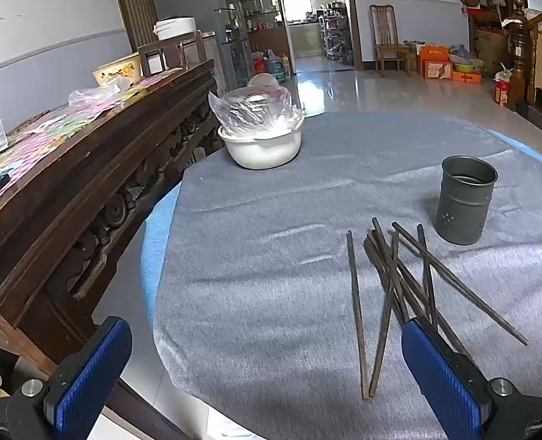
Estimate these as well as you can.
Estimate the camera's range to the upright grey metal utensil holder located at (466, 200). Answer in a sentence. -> Relative to the camera, the upright grey metal utensil holder located at (466, 200) sits at a depth of 348 millimeters.
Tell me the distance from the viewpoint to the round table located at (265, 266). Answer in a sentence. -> In camera coordinates, the round table located at (265, 266) has a depth of 418 millimeters.
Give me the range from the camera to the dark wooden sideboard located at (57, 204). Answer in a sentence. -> The z-distance from the camera to the dark wooden sideboard located at (57, 204) is 359 millimeters.
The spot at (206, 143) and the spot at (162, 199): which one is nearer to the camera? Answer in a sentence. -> From the camera's viewpoint, the closer of the spot at (206, 143) and the spot at (162, 199) is the spot at (162, 199).
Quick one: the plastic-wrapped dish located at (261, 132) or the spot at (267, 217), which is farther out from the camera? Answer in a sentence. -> Measured from the camera, the farther of the spot at (267, 217) and the plastic-wrapped dish located at (261, 132) is the plastic-wrapped dish located at (261, 132).
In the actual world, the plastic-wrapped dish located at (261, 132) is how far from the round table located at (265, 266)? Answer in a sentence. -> The segment joining the plastic-wrapped dish located at (261, 132) and the round table located at (265, 266) has a length of 288 millimeters.
